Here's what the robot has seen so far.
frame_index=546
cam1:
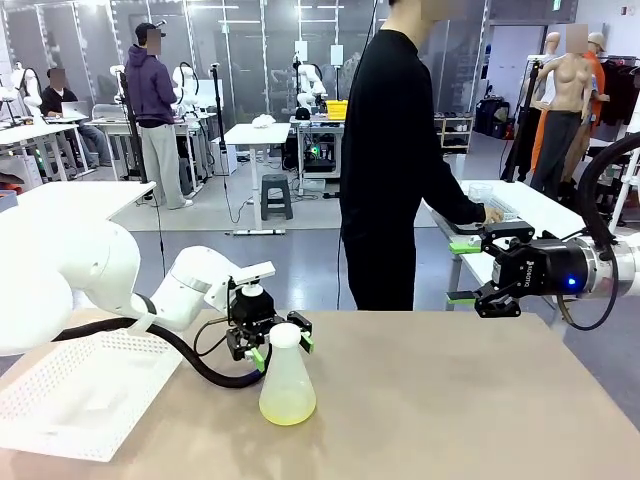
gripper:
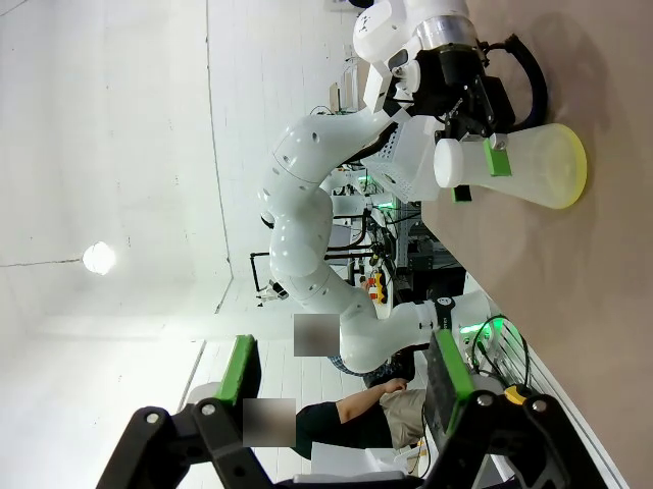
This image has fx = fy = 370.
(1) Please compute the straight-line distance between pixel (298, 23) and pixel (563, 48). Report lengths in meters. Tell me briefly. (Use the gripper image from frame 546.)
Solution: Between pixel (298, 23) and pixel (563, 48), the distance is 4.32 m.
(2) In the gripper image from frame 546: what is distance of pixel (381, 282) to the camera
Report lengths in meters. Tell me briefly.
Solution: The distance between the lens and pixel (381, 282) is 2.23 m.
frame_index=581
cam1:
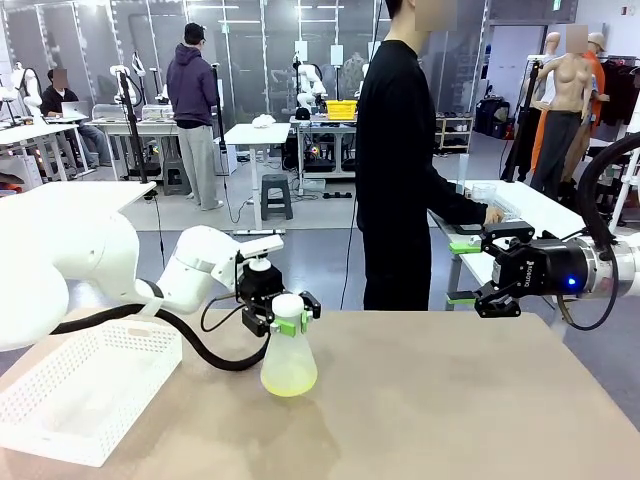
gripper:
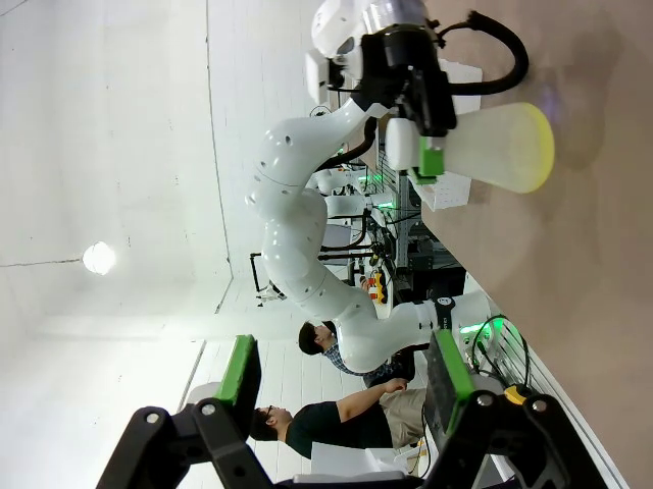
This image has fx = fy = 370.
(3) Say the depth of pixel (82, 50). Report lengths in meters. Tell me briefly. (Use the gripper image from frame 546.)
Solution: Pixel (82, 50) lies at roughly 3.22 m from the camera.
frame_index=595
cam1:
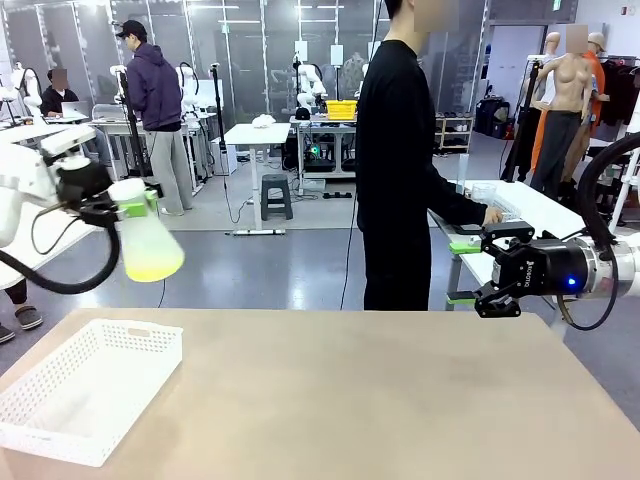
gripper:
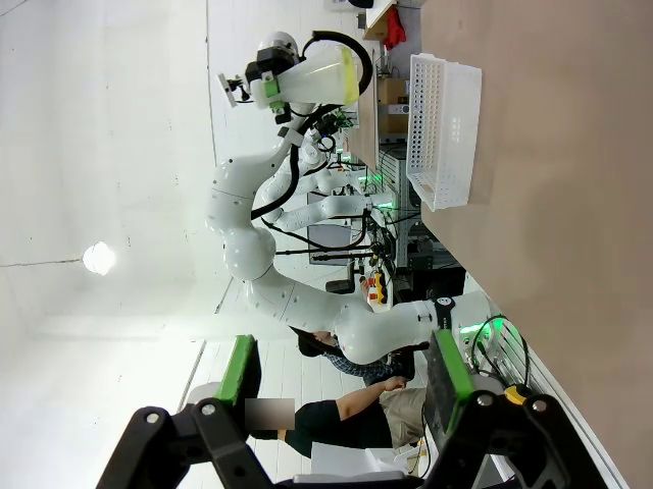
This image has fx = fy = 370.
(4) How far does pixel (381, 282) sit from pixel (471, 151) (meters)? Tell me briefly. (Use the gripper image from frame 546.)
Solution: As the crow flies, pixel (471, 151) to pixel (381, 282) is 1.89 m.
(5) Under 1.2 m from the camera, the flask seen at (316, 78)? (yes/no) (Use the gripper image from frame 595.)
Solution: Yes
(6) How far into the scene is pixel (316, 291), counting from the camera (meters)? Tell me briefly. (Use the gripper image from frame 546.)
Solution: Pixel (316, 291) is at a depth of 0.69 m.
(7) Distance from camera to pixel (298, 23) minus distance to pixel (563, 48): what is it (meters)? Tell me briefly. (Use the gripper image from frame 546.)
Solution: The range offset of pixel (298, 23) beyond pixel (563, 48) is 3.51 m.
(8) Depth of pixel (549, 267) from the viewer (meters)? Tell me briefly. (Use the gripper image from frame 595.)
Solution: Measured from the camera, pixel (549, 267) is 0.43 m away.
